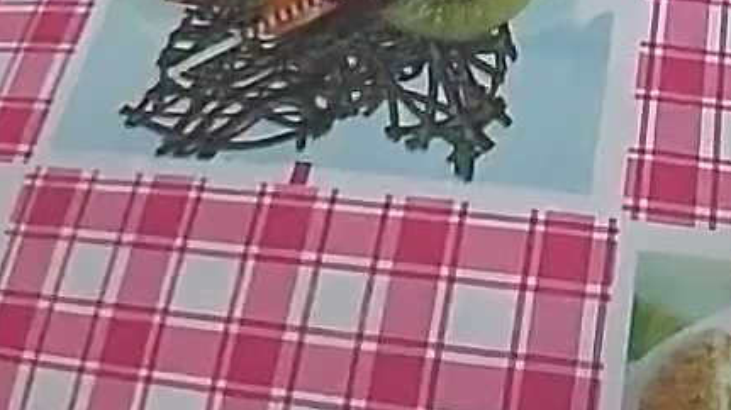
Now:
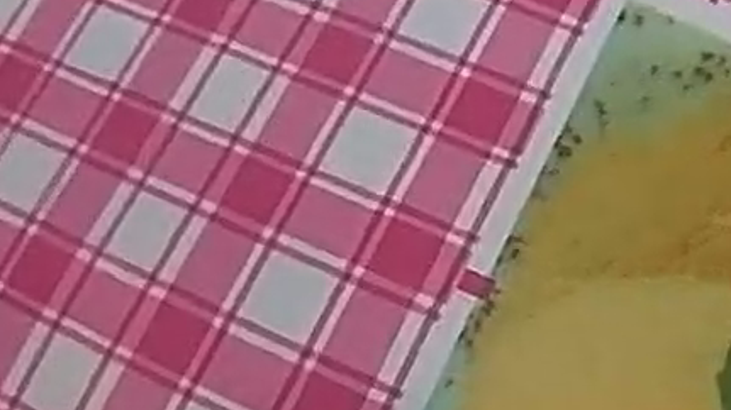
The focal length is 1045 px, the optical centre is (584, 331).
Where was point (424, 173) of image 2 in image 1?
out of view
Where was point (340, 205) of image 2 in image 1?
out of view
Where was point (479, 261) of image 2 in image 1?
out of view
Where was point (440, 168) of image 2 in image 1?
out of view
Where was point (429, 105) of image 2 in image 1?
out of view
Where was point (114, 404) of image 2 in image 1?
out of view
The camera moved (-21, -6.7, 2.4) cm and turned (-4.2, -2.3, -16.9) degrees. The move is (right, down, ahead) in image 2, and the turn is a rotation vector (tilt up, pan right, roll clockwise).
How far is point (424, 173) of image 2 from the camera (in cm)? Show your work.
In image 1: out of view, so can't triangulate
Depth by eye: about 15.8 cm
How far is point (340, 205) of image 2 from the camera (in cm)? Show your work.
In image 1: out of view, so can't triangulate
Depth by eye: about 15.5 cm
